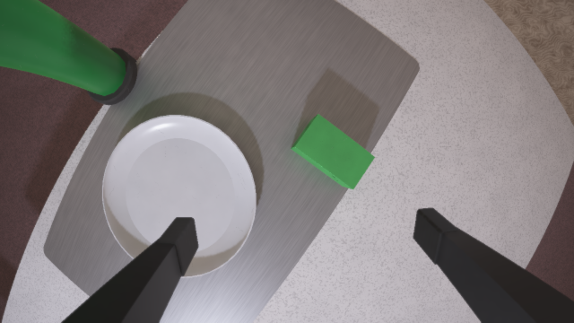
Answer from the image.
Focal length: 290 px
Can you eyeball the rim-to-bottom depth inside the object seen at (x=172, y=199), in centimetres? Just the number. 2.2
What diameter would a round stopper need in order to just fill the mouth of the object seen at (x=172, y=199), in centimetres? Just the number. 22.8
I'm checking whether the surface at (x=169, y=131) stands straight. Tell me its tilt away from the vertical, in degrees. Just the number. 67
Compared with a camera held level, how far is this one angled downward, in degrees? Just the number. 85
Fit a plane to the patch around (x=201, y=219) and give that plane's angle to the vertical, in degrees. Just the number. 90
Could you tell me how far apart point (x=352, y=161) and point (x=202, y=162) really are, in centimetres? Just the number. 20.8
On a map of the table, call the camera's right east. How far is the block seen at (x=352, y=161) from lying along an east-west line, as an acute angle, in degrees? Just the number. 36
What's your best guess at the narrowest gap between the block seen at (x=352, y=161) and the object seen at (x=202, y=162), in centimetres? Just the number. 6.3
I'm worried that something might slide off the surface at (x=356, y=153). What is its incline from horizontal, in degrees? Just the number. 0
